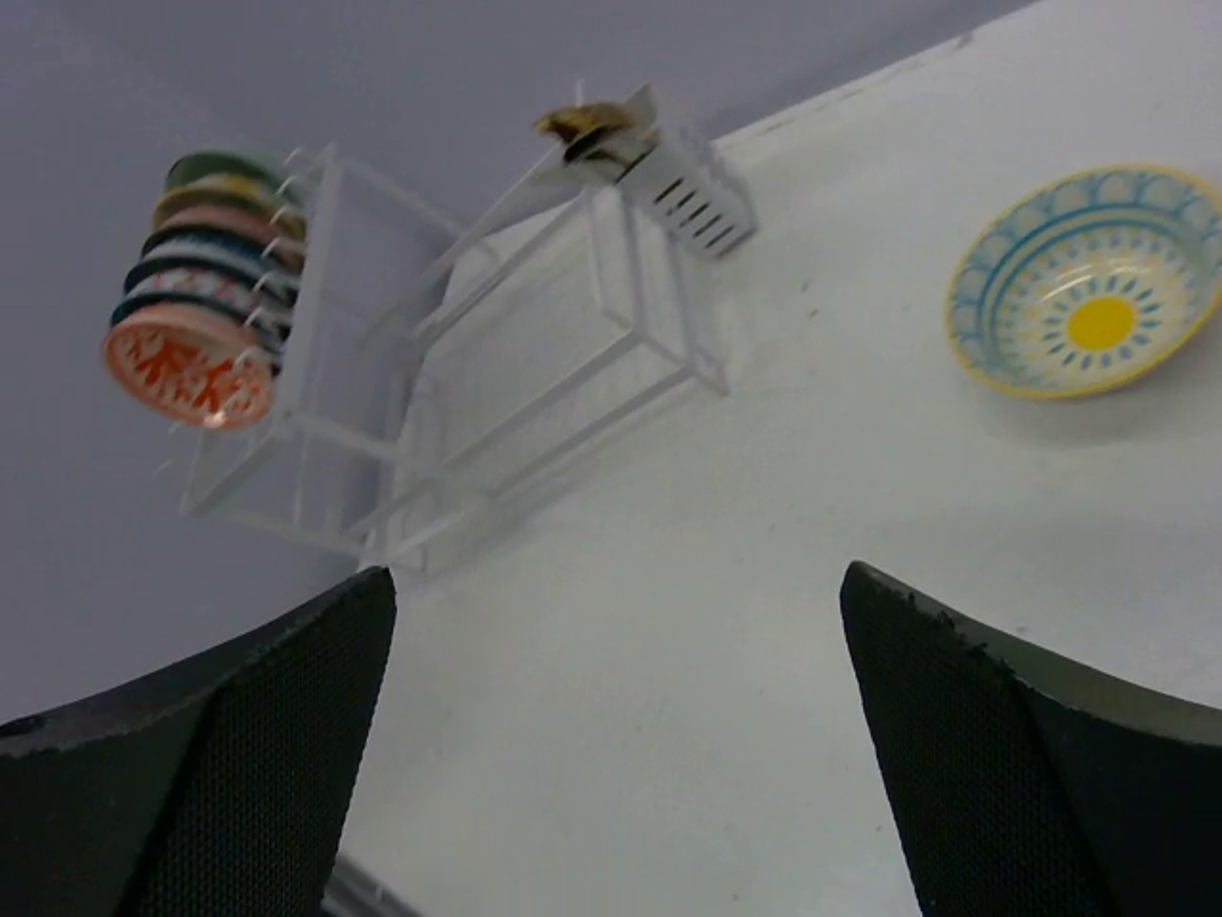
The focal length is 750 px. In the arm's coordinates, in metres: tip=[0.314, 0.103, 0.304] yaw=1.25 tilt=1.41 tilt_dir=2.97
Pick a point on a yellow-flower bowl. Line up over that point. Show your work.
Yellow-flower bowl: at (1083, 281)
Going straight down, the gripper lands at: (1064, 725)
Gap right in the image ≈ 0.066 m
Gap up in the image ≈ 0.213 m
Image right, in the arm's axes = (cos(yaw), sin(yaw)) = (cos(1.25), sin(1.25)) = (0.315, 0.949)
Image up, in the arm's axes = (-sin(yaw), cos(yaw)) = (-0.949, 0.315)
Move = gap right × image right + gap up × image up = 0.066 × (0.315, 0.949) + 0.213 × (-0.949, 0.315) = (-0.181, 0.130) m
New position = tip + move = (0.314, 0.103) + (-0.181, 0.130) = (0.133, 0.233) m
Length of the move = √((-0.181)² + 0.130²) = 0.223 m
Lined up before the move (within 0.02 m)? 0.223 ≥ 0.02, so no
